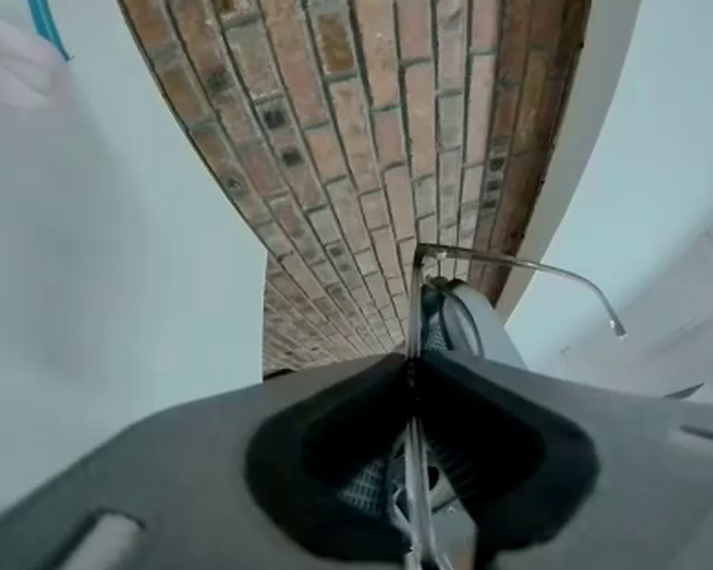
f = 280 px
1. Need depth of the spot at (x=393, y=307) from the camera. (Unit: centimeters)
about 108.7 cm
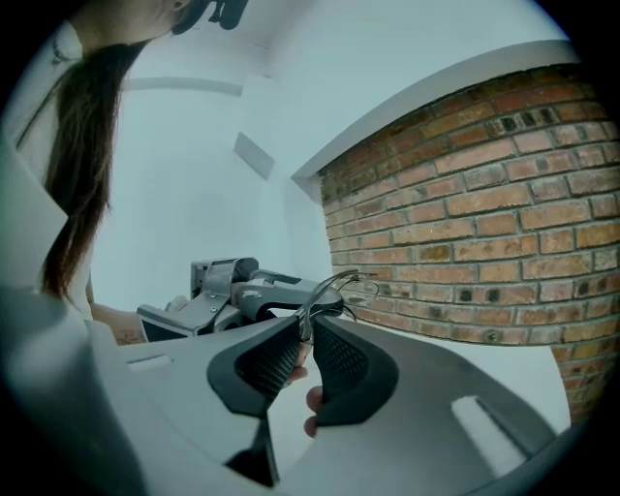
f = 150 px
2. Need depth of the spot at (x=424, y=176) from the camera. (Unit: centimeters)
about 34.0 cm
